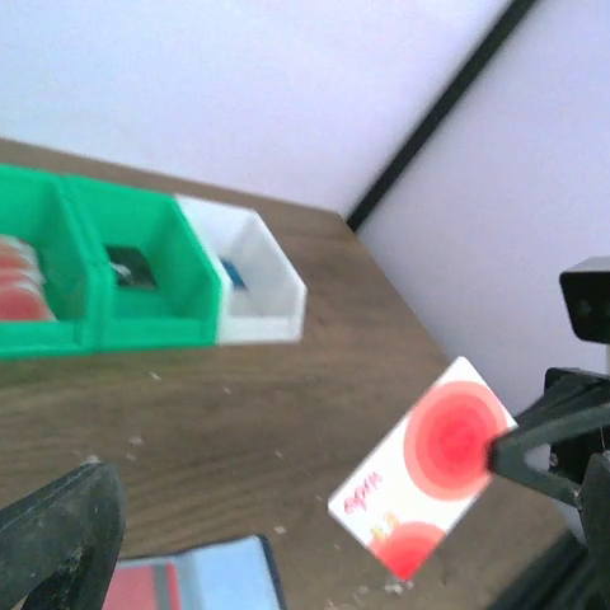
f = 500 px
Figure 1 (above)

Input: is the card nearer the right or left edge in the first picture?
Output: Right
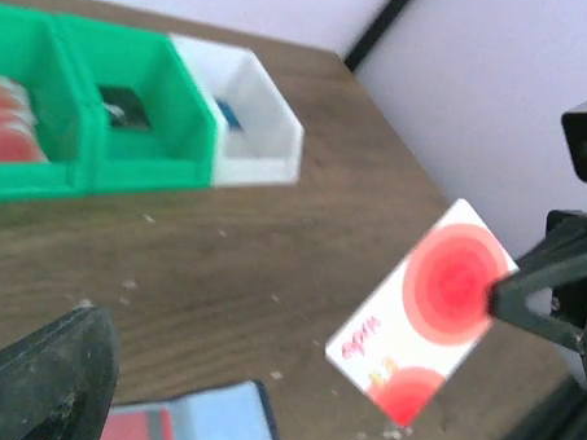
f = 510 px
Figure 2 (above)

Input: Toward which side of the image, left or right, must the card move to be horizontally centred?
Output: Left
